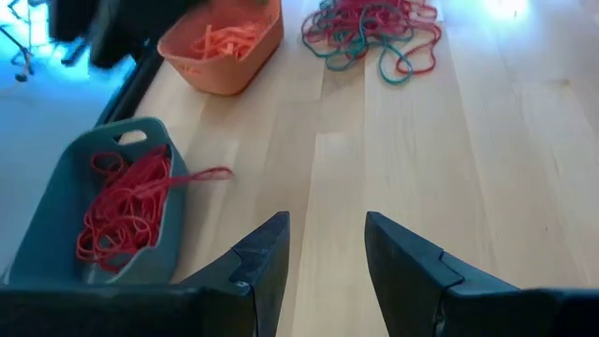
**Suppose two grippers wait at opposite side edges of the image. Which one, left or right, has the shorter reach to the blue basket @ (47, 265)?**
left

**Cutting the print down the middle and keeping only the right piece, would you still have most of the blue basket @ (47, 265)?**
no

